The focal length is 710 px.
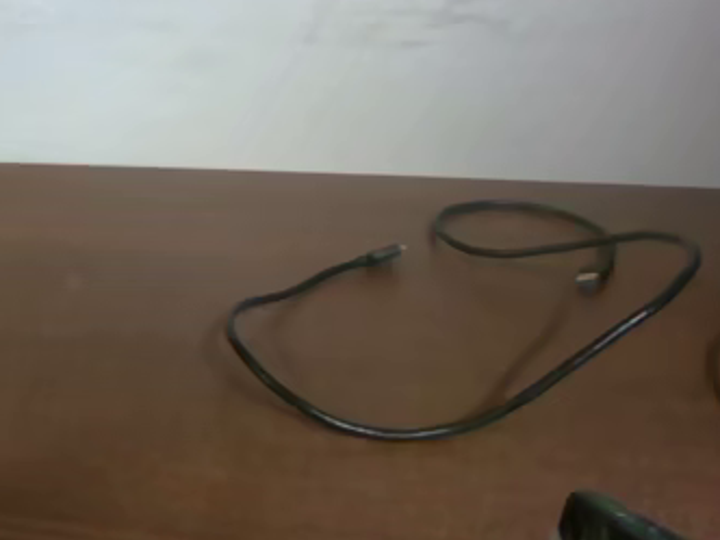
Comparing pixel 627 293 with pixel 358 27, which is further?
pixel 358 27

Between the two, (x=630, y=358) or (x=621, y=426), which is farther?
(x=630, y=358)

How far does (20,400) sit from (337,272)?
0.723 feet

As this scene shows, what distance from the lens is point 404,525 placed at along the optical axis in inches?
12.03

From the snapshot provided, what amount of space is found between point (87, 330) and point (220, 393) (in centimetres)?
9.7

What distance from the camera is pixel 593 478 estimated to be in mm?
343

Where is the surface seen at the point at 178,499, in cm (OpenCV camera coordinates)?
(-7.9, 10.1, 30.0)

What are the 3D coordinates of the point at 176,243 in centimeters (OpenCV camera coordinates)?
(-13.3, -1.9, 49.6)

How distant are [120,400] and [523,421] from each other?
0.669 ft

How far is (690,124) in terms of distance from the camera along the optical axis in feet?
2.033

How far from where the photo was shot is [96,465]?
0.310 metres

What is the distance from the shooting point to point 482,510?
31.8 cm

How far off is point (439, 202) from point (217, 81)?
0.206 metres

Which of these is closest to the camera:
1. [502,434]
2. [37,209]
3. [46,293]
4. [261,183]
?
[502,434]

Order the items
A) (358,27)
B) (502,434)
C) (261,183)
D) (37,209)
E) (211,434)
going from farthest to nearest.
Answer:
(261,183), (358,27), (37,209), (502,434), (211,434)

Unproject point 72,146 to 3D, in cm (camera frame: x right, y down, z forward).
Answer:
(-25.5, -11.1, 59.4)

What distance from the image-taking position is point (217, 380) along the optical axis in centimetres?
37.2

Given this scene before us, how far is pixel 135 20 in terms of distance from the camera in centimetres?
54.3

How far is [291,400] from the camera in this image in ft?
1.176

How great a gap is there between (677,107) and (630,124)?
0.035 m

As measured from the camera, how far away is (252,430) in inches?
13.50

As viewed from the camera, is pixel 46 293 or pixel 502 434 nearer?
pixel 502 434

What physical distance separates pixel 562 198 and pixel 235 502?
0.408 m
